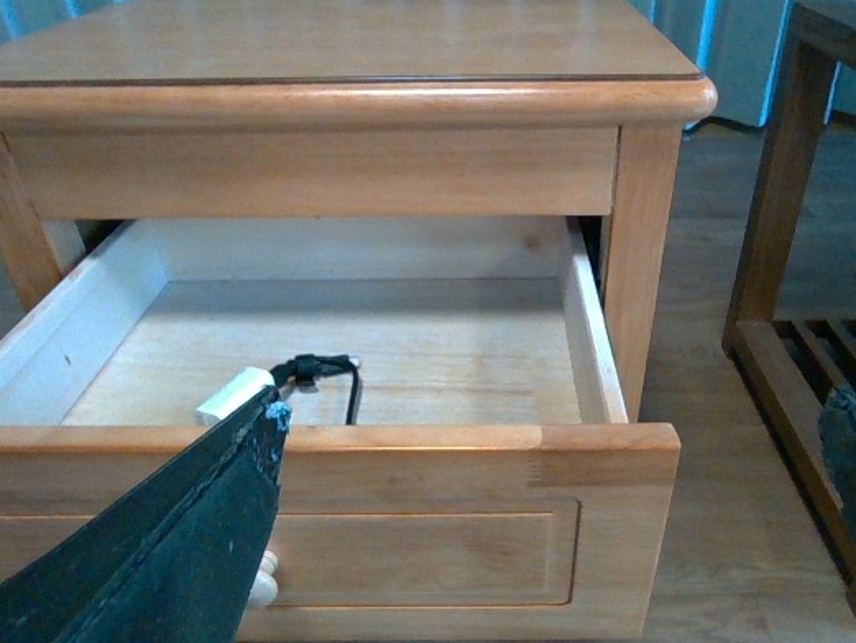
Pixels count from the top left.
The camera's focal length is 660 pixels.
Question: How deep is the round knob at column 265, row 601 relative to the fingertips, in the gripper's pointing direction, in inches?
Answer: 3.7

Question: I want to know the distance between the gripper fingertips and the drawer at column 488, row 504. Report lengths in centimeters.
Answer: 19.6

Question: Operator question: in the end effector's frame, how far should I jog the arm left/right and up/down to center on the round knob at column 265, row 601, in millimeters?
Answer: left 105 and down 202

